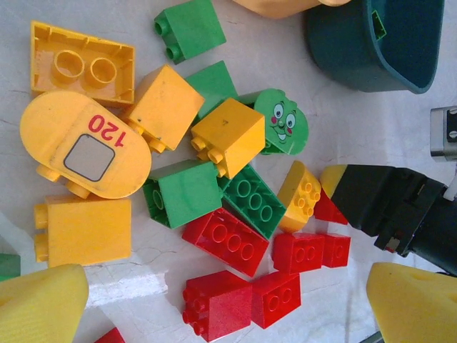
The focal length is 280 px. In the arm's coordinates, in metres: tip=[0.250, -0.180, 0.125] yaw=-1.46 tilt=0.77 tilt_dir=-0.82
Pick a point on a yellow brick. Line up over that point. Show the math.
Yellow brick: pixel (229, 137)
Going straight down, the gripper lands at: (121, 224)
Offset right in the picture ≈ 0.053 m
Offset up in the picture ≈ 0.055 m
Picture right, in the arm's axes = (cos(yaw), sin(yaw)) = (cos(-1.46), sin(-1.46)) = (0.111, -0.994)
Picture up, in the arm's axes = (-sin(yaw), cos(yaw)) = (0.994, 0.111)
Move = offset right × picture right + offset up × picture up = 0.053 × (0.111, -0.994) + 0.055 × (0.994, 0.111) = (0.061, -0.047) m
Target = tip + move = (0.250, -0.180) + (0.061, -0.047) = (0.311, -0.227) m
Distance to move = √(0.061² + (-0.047)²) = 0.077 m
Lined up already (within 0.02 m)? 0.077 ≥ 0.02, so no
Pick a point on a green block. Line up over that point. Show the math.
Green block: pixel (189, 28)
Going straight down, the gripper lands at: (121, 224)
Offset right in the picture ≈ 0.038 m
Offset up in the picture ≈ 0.127 m
Picture right, in the arm's axes = (cos(yaw), sin(yaw)) = (cos(-1.46), sin(-1.46)) = (0.111, -0.994)
Picture up, in the arm's axes = (-sin(yaw), cos(yaw)) = (0.994, 0.111)
Move = offset right × picture right + offset up × picture up = 0.038 × (0.111, -0.994) + 0.127 × (0.994, 0.111) = (0.130, -0.024) m
Target = tip + move = (0.250, -0.180) + (0.130, -0.024) = (0.380, -0.204) m
Distance to move = √(0.130² + (-0.024)²) = 0.132 m
Lined up already (within 0.02 m)? 0.132 ≥ 0.02, so no
